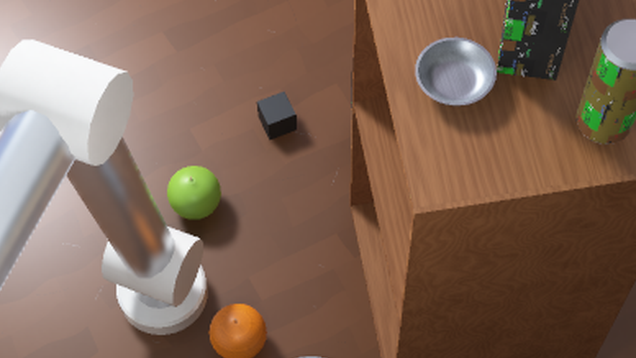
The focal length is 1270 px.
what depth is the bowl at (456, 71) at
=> 125 centimeters
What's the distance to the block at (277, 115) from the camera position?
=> 184 centimeters
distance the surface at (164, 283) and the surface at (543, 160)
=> 59 centimeters
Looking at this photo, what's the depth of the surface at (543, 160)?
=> 120 centimeters
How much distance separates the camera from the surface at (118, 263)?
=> 161 centimeters
